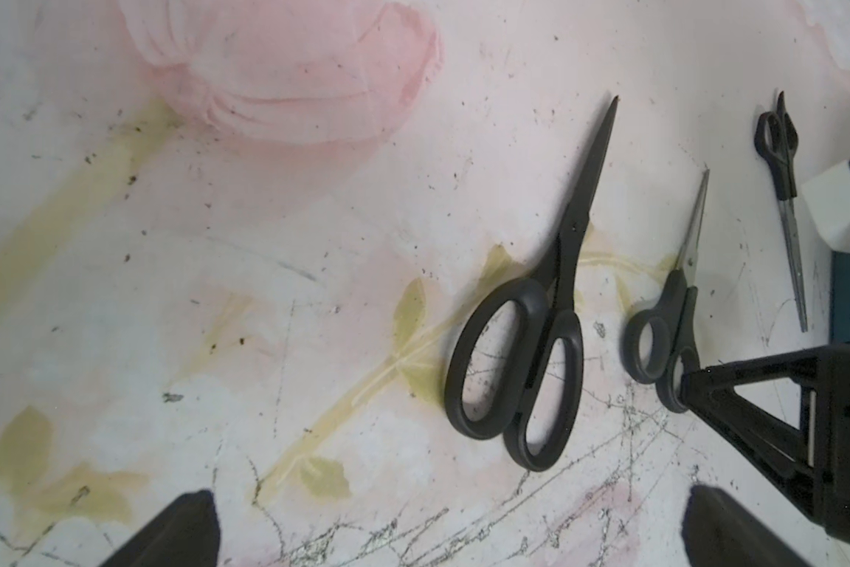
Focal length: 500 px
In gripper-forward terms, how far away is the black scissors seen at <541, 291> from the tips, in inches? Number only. 4.6
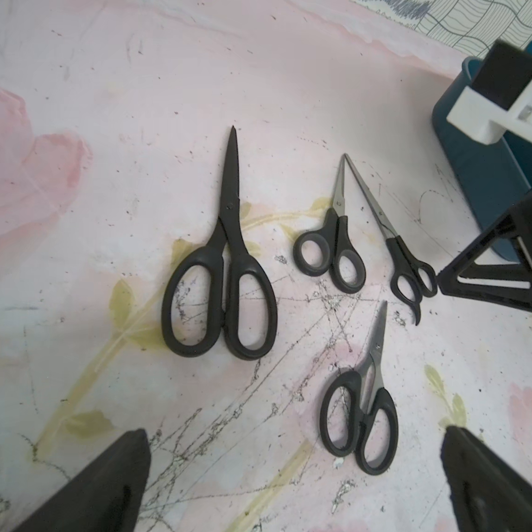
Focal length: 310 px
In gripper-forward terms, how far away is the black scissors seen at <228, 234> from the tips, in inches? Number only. 5.5
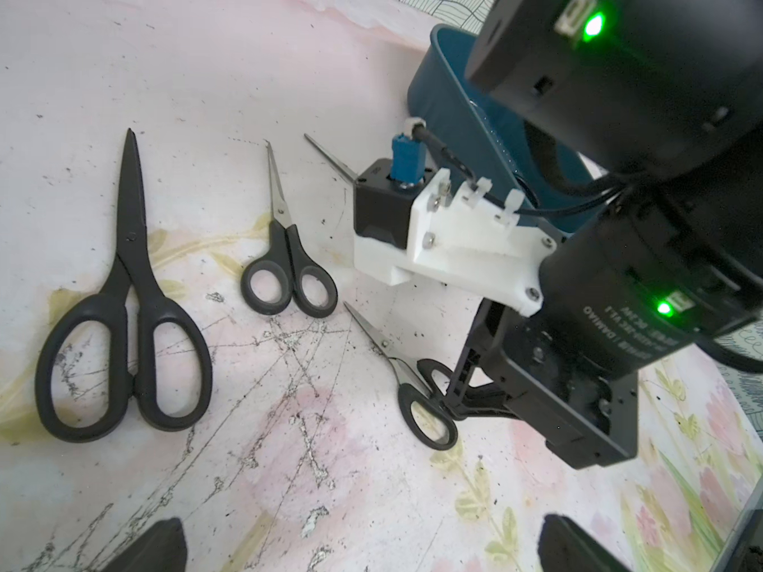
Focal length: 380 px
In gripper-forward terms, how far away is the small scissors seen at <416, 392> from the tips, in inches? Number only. 6.0
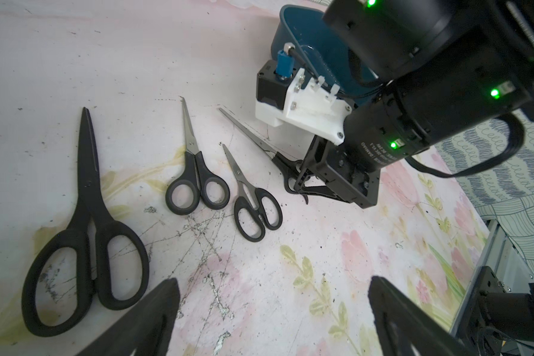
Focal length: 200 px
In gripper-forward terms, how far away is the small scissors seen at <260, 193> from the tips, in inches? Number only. 5.9
